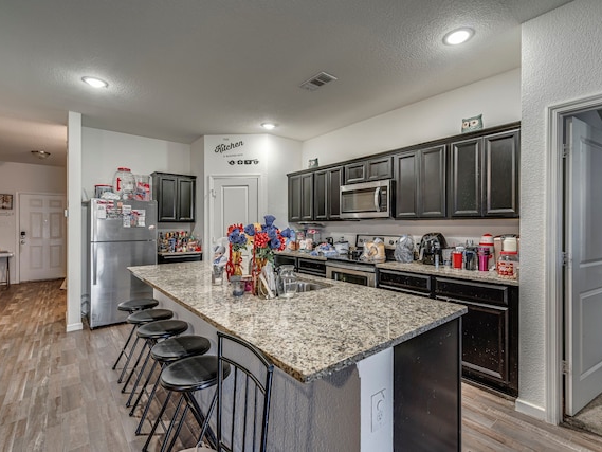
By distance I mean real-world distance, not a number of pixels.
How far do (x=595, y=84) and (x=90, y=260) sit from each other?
16.7ft

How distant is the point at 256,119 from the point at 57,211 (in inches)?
243

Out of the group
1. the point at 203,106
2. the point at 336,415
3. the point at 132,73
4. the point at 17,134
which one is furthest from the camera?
the point at 17,134

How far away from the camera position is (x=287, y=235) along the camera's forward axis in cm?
194

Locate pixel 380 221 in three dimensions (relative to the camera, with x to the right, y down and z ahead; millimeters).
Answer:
(1001, -53, 4012)

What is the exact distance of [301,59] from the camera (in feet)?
8.81

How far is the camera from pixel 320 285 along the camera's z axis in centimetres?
224

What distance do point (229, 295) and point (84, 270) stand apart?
354cm

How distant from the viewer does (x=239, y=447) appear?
172 centimetres

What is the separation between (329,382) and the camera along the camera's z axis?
1.19 m

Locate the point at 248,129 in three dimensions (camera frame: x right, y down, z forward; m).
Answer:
(-0.76, -1.39, 4.67)

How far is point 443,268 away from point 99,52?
3.39 metres

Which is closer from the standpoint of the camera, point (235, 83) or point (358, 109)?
point (235, 83)

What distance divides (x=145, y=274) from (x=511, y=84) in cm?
358

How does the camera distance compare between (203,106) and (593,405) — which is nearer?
(593,405)

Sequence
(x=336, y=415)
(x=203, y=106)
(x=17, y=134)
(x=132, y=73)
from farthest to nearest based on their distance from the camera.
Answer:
(x=17, y=134)
(x=203, y=106)
(x=132, y=73)
(x=336, y=415)

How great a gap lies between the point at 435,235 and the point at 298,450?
8.42 ft

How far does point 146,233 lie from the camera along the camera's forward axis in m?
4.44

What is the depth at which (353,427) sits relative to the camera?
1.11 meters

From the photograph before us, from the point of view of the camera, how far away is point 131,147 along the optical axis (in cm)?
492

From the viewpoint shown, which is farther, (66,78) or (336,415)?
(66,78)

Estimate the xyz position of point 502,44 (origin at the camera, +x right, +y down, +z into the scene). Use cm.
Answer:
(153, -138, 240)

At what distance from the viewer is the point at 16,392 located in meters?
2.50
